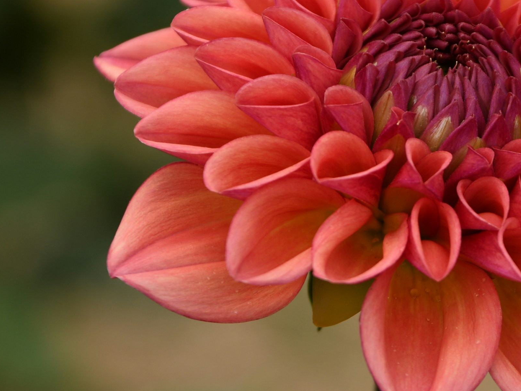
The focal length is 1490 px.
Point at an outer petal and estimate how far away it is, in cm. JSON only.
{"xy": [188, 252], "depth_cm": 21.7}
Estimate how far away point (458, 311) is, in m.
0.22
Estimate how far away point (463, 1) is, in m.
0.25
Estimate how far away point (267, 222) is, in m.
0.22
